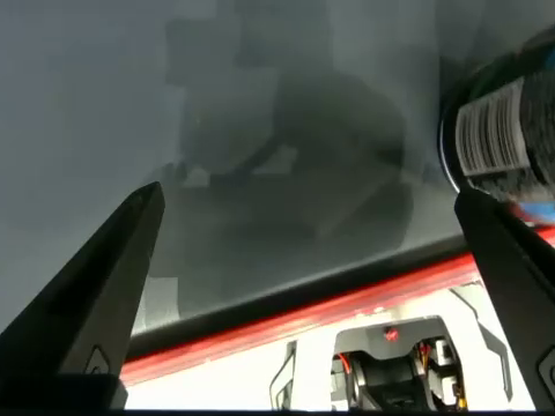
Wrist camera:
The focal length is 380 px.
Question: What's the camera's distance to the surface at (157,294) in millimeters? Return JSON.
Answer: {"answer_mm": 145}

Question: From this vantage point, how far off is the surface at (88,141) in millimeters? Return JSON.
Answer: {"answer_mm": 147}

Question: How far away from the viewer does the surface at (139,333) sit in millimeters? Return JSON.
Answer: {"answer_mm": 145}

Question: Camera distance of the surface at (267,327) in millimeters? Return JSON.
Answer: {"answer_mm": 145}

